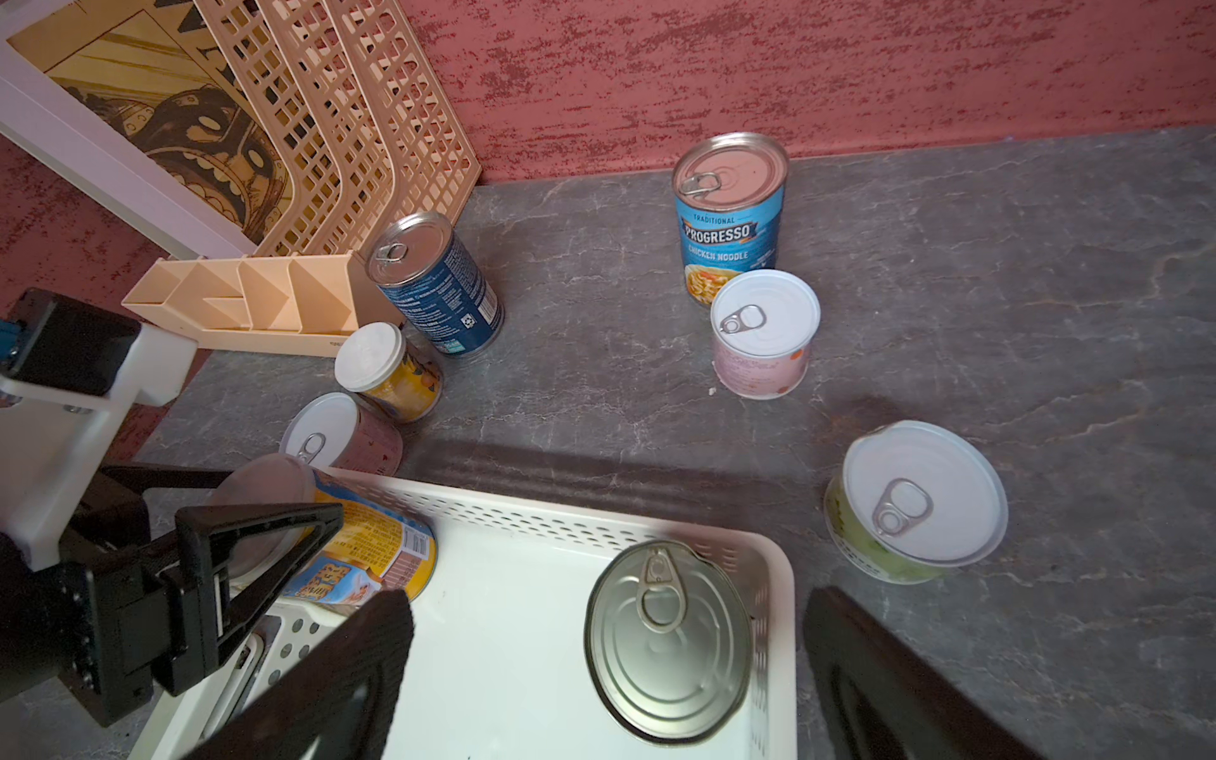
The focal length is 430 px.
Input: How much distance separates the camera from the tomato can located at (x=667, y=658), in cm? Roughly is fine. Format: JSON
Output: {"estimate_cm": 18}
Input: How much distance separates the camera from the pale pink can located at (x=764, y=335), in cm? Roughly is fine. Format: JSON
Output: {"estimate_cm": 31}
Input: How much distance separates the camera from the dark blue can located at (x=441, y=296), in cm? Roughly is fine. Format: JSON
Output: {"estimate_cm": 39}
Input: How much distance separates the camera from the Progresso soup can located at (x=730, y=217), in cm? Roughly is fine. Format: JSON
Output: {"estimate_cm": 31}
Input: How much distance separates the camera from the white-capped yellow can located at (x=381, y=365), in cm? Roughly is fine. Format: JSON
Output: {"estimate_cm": 37}
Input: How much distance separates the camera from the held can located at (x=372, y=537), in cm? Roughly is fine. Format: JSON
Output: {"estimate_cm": 28}
